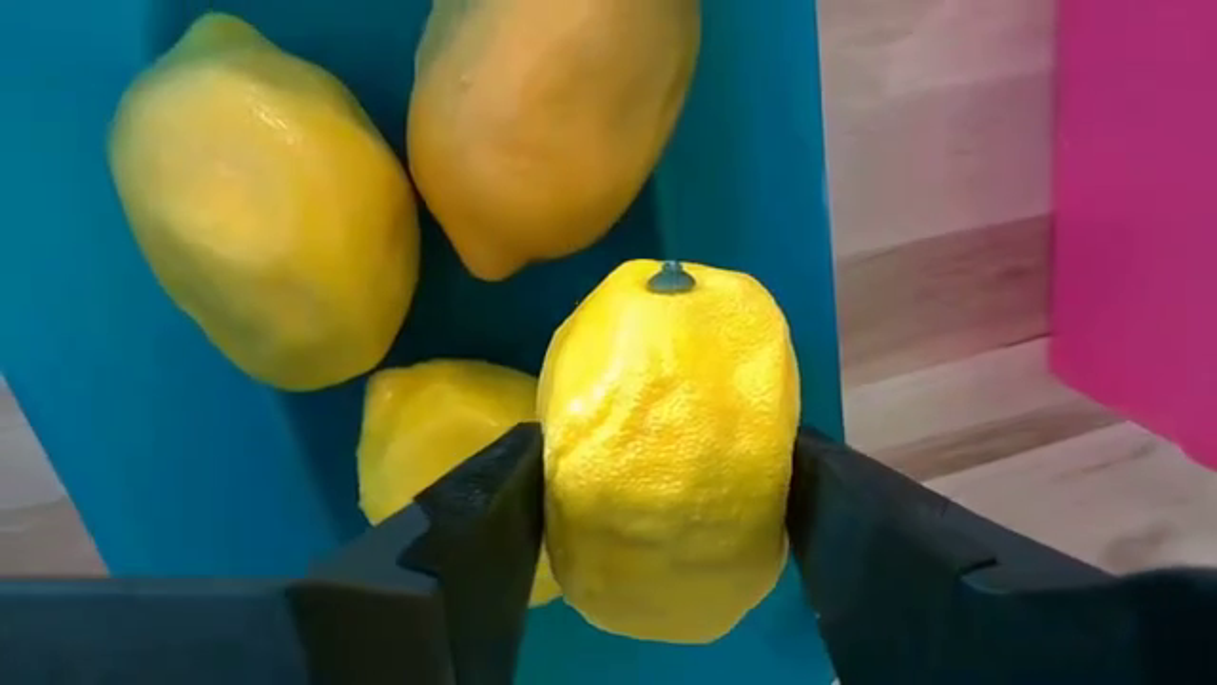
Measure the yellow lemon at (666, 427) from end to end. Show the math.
Physical span ≈ 6.1 cm
Edge pixels: (647, 637), (681, 264)
Apparent span = √((681 - 647)² + (637 - 264)²) = 375 px
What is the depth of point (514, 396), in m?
0.131
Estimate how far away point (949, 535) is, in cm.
6.5
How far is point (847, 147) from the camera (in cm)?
17.5
